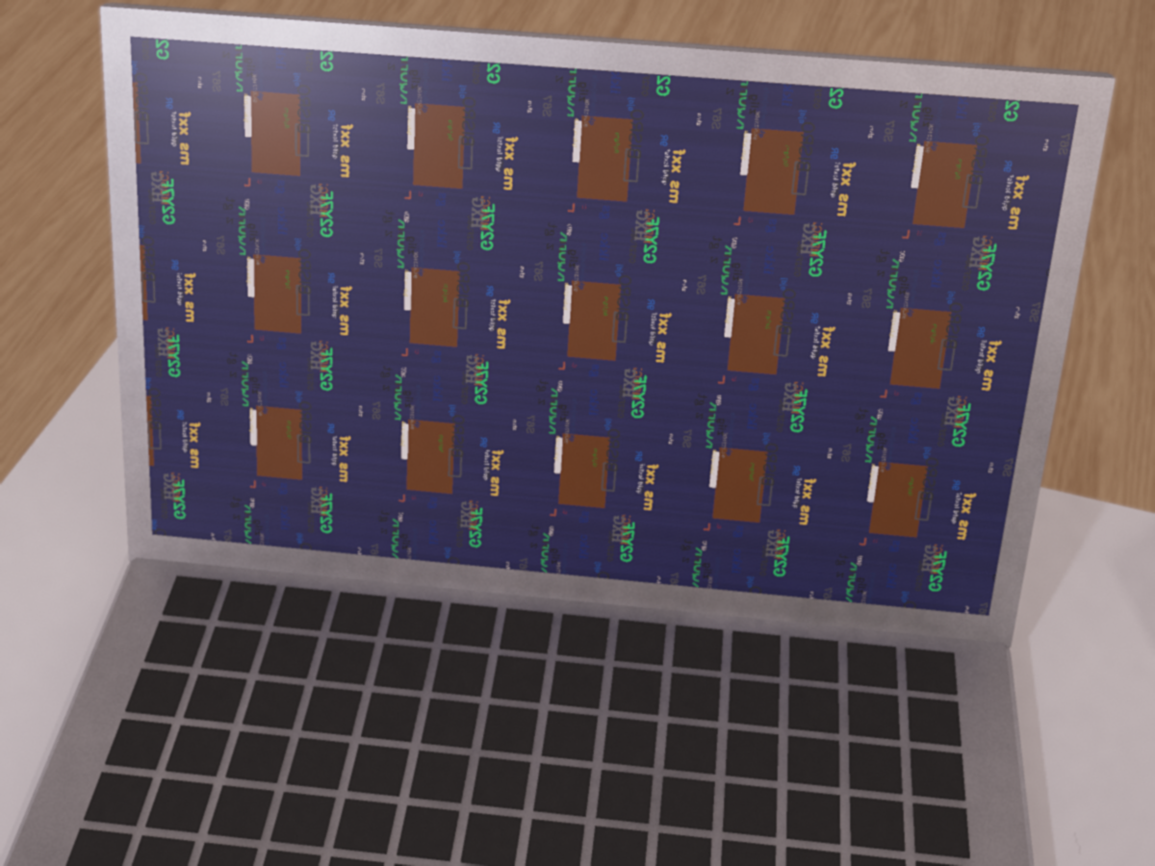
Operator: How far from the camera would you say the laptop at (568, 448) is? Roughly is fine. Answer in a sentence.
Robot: The camera's distance to the laptop at (568, 448) comes out to 47 centimetres.
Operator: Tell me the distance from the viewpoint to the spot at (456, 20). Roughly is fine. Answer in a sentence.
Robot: From the lens, the spot at (456, 20) is about 253 centimetres away.
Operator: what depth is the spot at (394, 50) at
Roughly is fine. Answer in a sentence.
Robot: Relative to the camera, the spot at (394, 50) sits at a depth of 43 centimetres.
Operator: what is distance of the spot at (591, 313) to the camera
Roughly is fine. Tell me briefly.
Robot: The spot at (591, 313) is at a depth of 45 centimetres.
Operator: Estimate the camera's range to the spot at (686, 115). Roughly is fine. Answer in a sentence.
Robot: From where the picture was taken, the spot at (686, 115) is about 43 centimetres away.
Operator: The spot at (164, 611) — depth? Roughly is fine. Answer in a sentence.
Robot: The camera sees the spot at (164, 611) at a depth of 48 centimetres.
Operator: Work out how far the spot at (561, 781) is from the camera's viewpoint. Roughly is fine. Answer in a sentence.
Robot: The z-distance from the camera to the spot at (561, 781) is 44 centimetres.
